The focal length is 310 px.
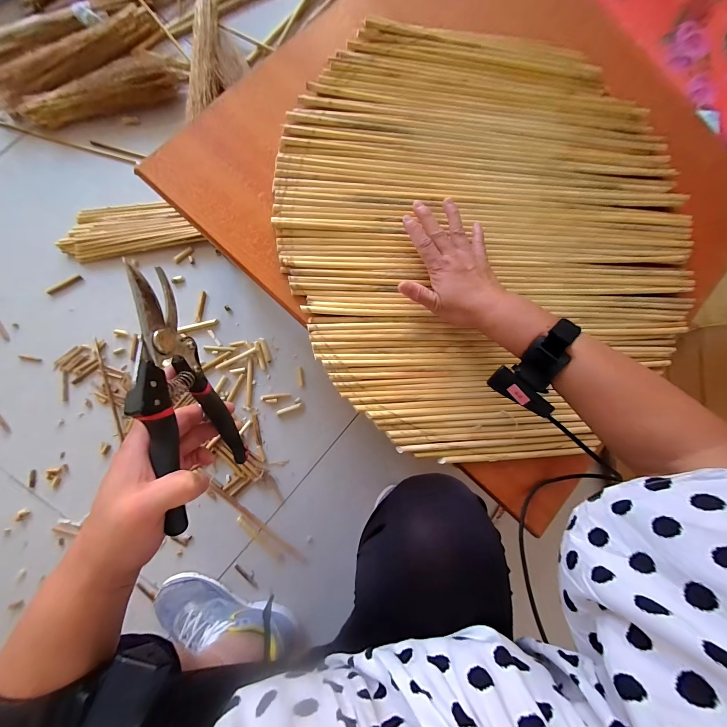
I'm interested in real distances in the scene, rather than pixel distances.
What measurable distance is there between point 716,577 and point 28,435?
0.878m

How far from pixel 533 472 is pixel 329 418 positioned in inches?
14.38

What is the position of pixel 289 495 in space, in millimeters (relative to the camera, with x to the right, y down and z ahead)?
(-144, 256, 604)

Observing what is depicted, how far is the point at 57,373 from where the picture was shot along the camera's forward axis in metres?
0.561

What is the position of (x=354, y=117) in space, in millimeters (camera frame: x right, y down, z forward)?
(-11, -326, 412)

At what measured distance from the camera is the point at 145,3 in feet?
1.948

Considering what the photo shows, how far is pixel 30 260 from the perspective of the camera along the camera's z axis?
22.87 inches

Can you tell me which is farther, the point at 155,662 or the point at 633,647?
the point at 155,662

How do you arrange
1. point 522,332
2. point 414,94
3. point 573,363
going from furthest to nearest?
point 414,94, point 522,332, point 573,363

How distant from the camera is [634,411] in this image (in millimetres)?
271

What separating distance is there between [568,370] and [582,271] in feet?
0.791

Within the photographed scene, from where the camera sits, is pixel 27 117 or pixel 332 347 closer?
pixel 332 347

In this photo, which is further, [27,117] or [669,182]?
[27,117]

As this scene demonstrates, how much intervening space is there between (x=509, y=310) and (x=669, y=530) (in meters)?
0.218

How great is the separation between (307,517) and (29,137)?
2.911 ft

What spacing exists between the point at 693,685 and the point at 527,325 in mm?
265

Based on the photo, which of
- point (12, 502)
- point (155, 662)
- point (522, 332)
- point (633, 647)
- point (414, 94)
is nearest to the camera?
point (633, 647)

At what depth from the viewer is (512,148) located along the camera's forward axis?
44.0 cm

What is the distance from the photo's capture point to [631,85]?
1.644 ft

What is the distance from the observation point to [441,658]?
8.81 inches

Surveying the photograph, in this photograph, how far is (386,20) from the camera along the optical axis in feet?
1.377

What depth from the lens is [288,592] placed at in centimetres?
58.8

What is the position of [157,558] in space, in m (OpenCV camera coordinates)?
(-0.366, 0.347, 0.553)
